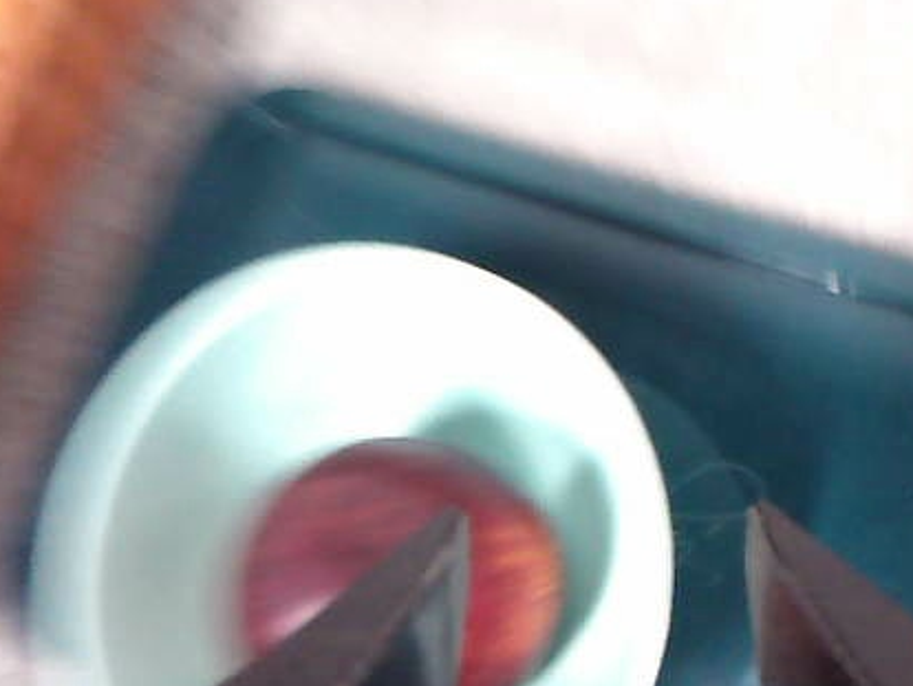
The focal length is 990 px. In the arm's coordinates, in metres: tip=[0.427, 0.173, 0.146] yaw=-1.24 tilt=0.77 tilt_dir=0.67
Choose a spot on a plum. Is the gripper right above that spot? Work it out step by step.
Plum: at (353, 510)
Spot straight below the gripper: (748, 597)
Gap right in the picture ≈ -0.065 m
Gap up in the picture ≈ 0.013 m
Picture right, in the arm's axes = (cos(yaw), sin(yaw)) = (cos(-1.24), sin(-1.24)) = (0.325, -0.946)
Picture up, in the arm's axes = (-sin(yaw), cos(yaw)) = (0.946, 0.325)
Move = gap right × picture right + gap up × picture up = -0.065 × (0.325, -0.946) + 0.013 × (0.946, 0.325) = (-0.009, 0.066) m
Target = tip + move = (0.427, 0.173) + (-0.009, 0.066) = (0.418, 0.239) m
Distance to move = √((-0.009)² + 0.066²) = 0.067 m
Lined up (within 0.02 m)? 0.067 ≥ 0.02, so no
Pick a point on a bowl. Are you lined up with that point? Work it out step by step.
Bowl: at (168, 437)
Spot straight below the gripper: (748, 597)
Gap right in the picture ≈ -0.115 m
Gap up in the picture ≈ 0.030 m
Picture right, in the arm's axes = (cos(yaw), sin(yaw)) = (cos(-1.24), sin(-1.24)) = (0.325, -0.946)
Picture up, in the arm's axes = (-sin(yaw), cos(yaw)) = (0.946, 0.325)
Move = gap right × picture right + gap up × picture up = -0.115 × (0.325, -0.946) + 0.030 × (0.946, 0.325) = (-0.009, 0.119) m
Target = tip + move = (0.427, 0.173) + (-0.009, 0.119) = (0.418, 0.292) m
Distance to move = √((-0.009)² + 0.119²) = 0.119 m
Lined up (within 0.02 m)? 0.119 ≥ 0.02, so no
